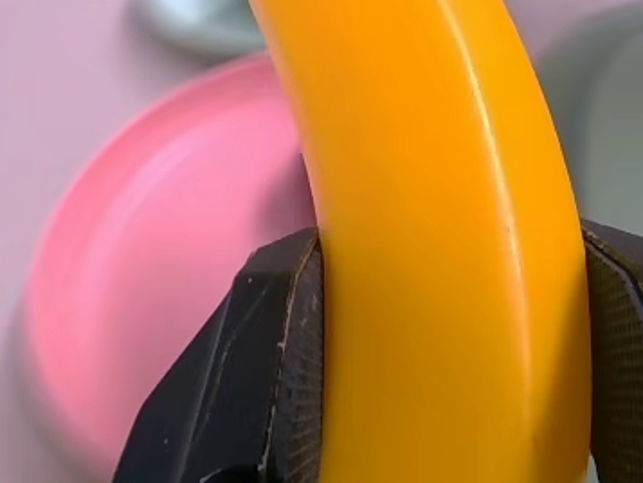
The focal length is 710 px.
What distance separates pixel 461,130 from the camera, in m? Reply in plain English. Relative to the camera, pixel 461,130 sits at a depth of 0.082 m.
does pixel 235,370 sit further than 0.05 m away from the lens yes
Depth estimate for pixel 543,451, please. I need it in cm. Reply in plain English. The camera sees pixel 543,451 at a depth of 7.6 cm.
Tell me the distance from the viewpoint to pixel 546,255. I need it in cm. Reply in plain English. Relative to the camera, pixel 546,255 sits at a depth of 8.0 cm.
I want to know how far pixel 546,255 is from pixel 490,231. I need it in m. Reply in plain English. Measured in 3D, the distance from pixel 546,255 to pixel 490,231 is 0.007 m.
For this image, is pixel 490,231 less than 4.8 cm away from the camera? no
